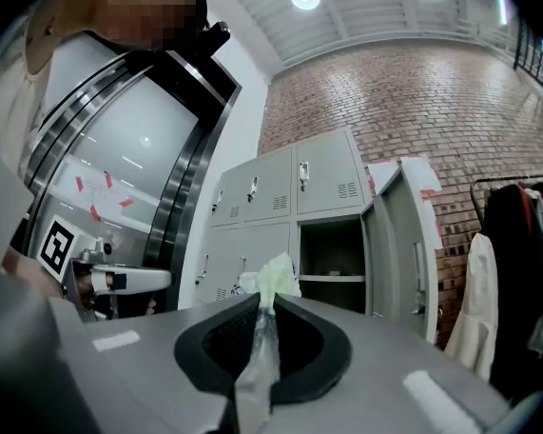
pixel column 198, row 184 camera distance (m) = 0.885
camera proximity pixel column 341, row 159 vs pixel column 225, row 240 = pixel column 341, row 159
distance pixel column 341, row 159 to pixel column 225, row 240 (m) = 0.692
pixel column 263, row 262 camera distance (m) = 0.583
depth reading for pixel column 283, row 153 (m) = 0.768
pixel column 178, row 115 depth beyond pixel column 352, row 252 (m) = 0.334
straight-line distance pixel column 263, row 262 to pixel column 352, row 252 (m) = 0.454
